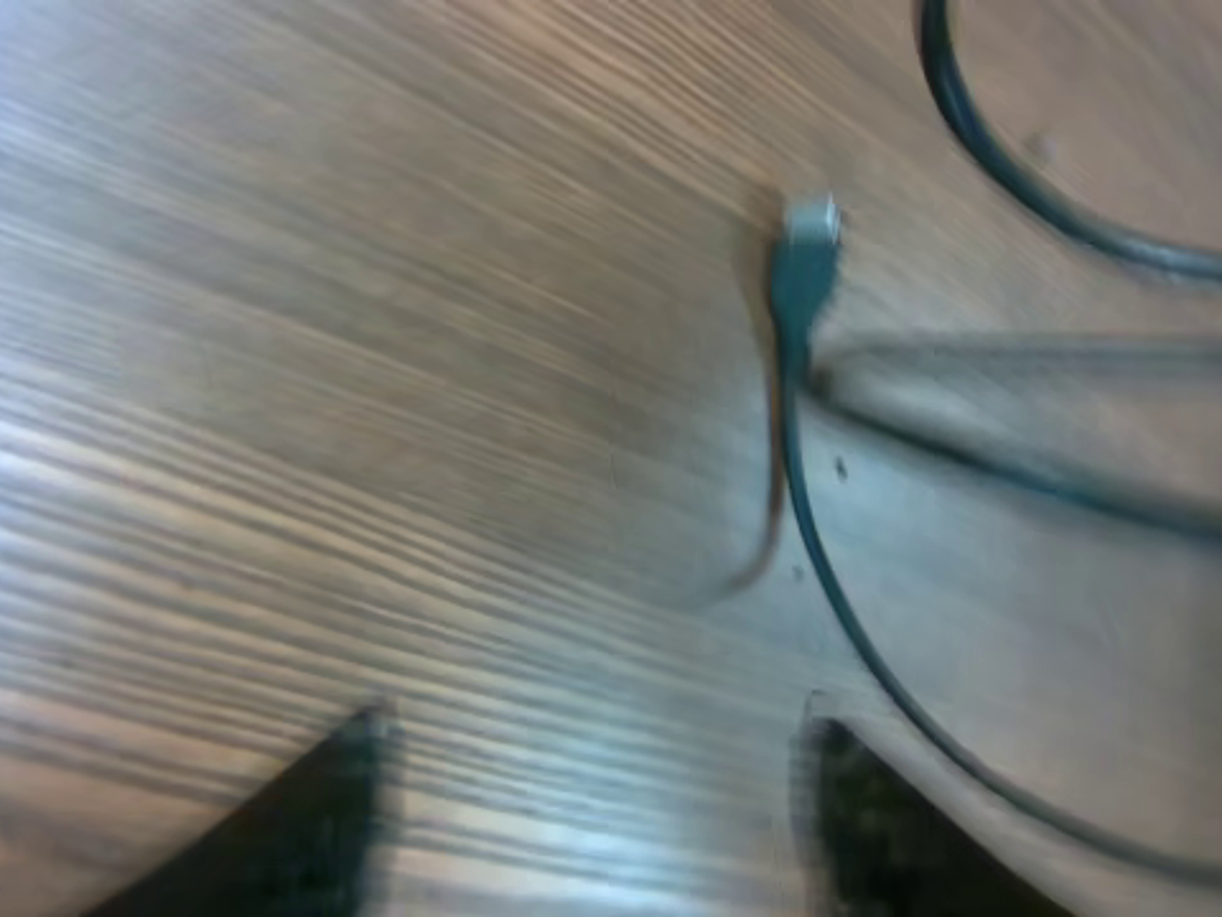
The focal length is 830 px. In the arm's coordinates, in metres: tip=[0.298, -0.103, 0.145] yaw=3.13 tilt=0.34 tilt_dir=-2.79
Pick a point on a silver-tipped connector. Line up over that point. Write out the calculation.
Silver-tipped connector: pixel (815, 215)
Where the gripper would land: (432, 403)
Error right in the image ≈ 0.118 m
Error up in the image ≈ 0.051 m
Image right, in the arm's axes = (cos(yaw), sin(yaw)) = (cos(3.13), sin(3.13)) = (-1.000, 0.012)
Image up, in the arm's axes = (-sin(yaw), cos(yaw)) = (-0.012, -1.000)
Move = error right · image right + error up · image up = 0.118 · (-1.000, 0.012) + 0.051 · (-0.012, -1.000) = (-0.119, -0.050) m
Goal = tip + move = (0.298, -0.103) + (-0.119, -0.050) = (0.179, -0.153) m
Length of the move = √((-0.119)² + (-0.050)²) = 0.129 m
Lined up already (within 0.02 m)? 0.129 ≥ 0.02, so no
